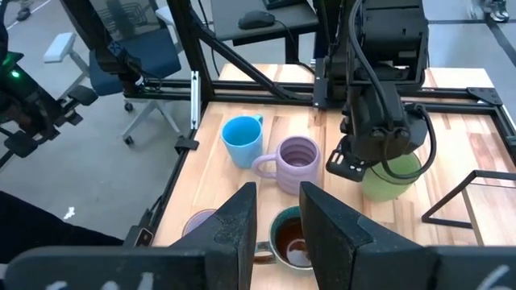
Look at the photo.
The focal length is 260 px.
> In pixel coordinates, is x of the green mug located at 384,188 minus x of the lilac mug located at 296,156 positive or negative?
Positive
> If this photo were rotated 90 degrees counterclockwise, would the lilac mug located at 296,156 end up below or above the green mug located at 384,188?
Below
